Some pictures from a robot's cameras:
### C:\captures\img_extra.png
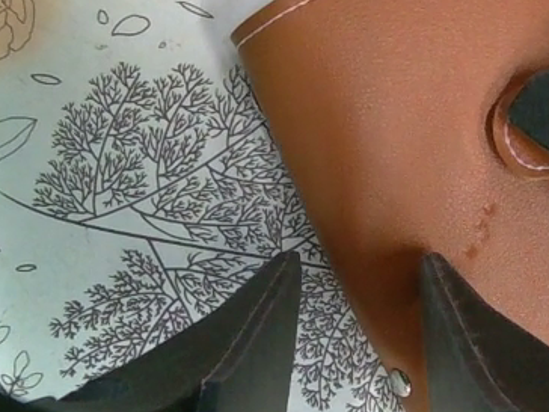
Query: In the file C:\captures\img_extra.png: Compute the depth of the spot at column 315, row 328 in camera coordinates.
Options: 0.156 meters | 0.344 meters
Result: 0.156 meters
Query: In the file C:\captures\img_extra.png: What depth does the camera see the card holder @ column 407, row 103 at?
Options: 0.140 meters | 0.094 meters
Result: 0.140 meters
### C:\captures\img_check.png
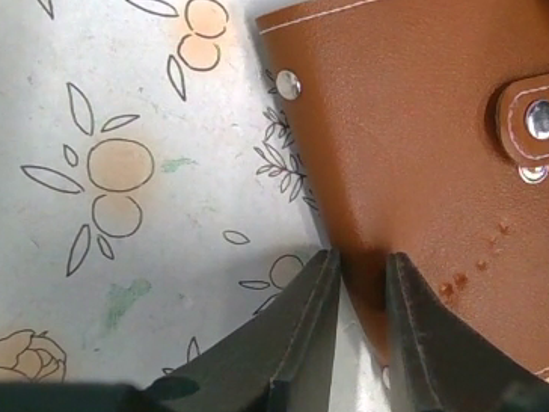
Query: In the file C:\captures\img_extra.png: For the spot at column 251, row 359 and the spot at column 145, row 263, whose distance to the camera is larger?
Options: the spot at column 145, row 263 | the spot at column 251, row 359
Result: the spot at column 145, row 263
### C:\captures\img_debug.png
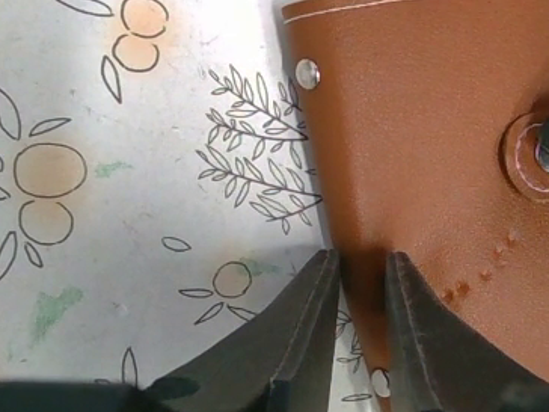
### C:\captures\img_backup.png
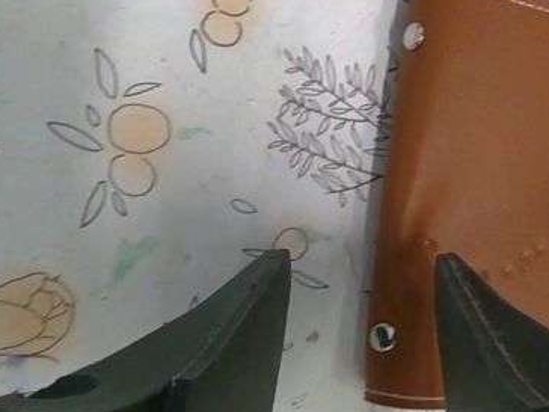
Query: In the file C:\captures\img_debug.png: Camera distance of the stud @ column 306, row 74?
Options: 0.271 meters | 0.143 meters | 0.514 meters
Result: 0.143 meters
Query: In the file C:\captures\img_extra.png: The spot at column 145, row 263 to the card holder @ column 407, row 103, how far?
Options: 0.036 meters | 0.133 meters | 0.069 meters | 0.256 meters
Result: 0.069 meters
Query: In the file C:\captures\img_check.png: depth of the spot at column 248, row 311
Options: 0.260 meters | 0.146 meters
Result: 0.146 meters
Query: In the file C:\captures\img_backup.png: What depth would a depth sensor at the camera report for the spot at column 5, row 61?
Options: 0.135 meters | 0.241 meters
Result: 0.135 meters
